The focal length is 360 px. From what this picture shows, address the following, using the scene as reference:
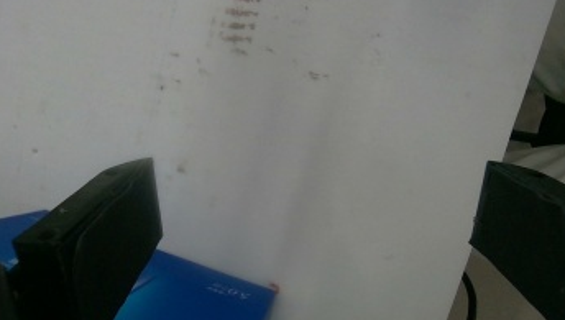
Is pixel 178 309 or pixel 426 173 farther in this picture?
pixel 426 173

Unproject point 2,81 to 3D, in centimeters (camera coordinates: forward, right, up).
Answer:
(35.0, -27.7, 7.8)

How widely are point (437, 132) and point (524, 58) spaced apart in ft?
0.277

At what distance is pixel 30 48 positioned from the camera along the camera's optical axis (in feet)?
1.123

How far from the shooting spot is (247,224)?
316 mm

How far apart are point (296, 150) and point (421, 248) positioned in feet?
0.433

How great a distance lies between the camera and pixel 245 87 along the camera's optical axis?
1.015 ft

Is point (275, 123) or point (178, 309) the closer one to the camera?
point (178, 309)

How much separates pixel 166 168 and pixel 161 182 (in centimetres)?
1.5

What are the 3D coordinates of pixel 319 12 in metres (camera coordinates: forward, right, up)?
(0.296, 0.031, 0.122)

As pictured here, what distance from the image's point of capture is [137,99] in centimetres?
32.7

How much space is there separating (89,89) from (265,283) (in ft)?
0.798

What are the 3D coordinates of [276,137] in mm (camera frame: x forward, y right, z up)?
(307, -5, 20)

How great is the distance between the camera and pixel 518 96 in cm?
27.6

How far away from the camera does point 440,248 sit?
29.2 cm

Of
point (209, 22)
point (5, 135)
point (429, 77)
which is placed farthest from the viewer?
point (5, 135)

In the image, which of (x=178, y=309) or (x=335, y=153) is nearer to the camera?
(x=178, y=309)

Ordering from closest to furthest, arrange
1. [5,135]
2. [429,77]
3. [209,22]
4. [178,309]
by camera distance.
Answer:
[178,309] → [429,77] → [209,22] → [5,135]

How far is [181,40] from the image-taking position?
0.317 meters

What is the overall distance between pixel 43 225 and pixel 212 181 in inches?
10.01

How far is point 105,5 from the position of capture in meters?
0.327

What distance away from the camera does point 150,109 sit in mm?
325
